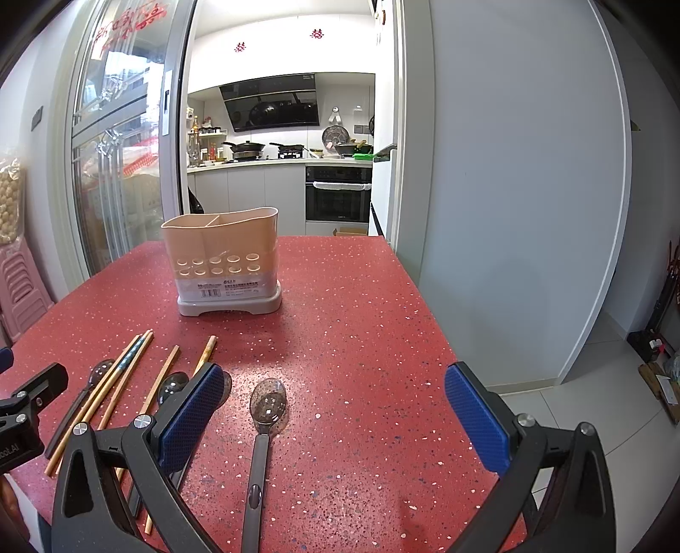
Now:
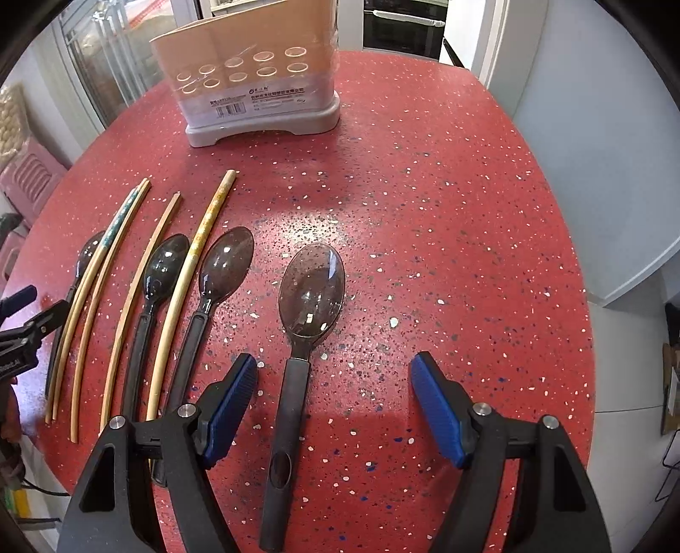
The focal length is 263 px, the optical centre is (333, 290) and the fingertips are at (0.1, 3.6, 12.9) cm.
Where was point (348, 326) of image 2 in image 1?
[290, 420]
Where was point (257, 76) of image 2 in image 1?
[229, 272]
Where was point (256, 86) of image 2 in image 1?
[228, 279]
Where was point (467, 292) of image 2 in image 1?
[364, 395]
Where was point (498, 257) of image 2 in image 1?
[386, 373]
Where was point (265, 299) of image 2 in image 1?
[241, 409]
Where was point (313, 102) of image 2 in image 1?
[264, 292]
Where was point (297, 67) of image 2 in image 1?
[253, 267]
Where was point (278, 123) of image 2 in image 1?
[241, 305]
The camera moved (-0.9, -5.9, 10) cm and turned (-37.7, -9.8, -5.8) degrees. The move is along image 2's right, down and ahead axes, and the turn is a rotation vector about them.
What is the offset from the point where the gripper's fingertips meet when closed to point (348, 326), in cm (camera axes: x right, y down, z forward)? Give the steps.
Match in image 1: (290, 420)
Lens distortion: too large to triangulate
Depth by eye: about 13.3 cm
Right of the camera = (x - centre x) * depth / focal length = (348 - 333) * 13.3 / 263 = 0.8 cm
Down from the camera = (y - centre y) * depth / focal length = (326 - 290) * 13.3 / 263 = 1.8 cm
From the fingertips = (right, down, depth) - fingertips = (0.8, 1.8, 13.3) - (0.1, 3.6, 12.9) = (0.7, -1.8, 0.4) cm
Between the fingers? maybe
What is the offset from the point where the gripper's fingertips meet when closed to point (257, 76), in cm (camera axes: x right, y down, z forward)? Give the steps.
Match in image 1: (229, 272)
Lens distortion: too large to triangulate
Depth by eye: about 15.1 cm
Right of the camera: about -6.1 cm
Down from the camera: about -17.2 cm
From the fingertips = (right, down, depth) - fingertips = (-6.1, -17.2, 15.1) - (0.1, 3.6, 12.9) = (-6.2, -20.8, 2.2) cm
Between the fingers? no
